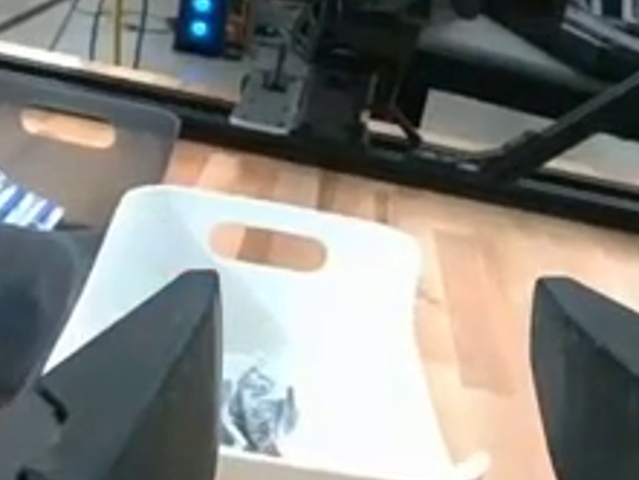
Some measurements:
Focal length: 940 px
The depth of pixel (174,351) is 0.084 metres.
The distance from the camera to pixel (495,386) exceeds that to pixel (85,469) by 0.331 metres.
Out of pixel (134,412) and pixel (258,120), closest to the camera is pixel (134,412).
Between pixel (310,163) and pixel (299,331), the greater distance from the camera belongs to pixel (310,163).
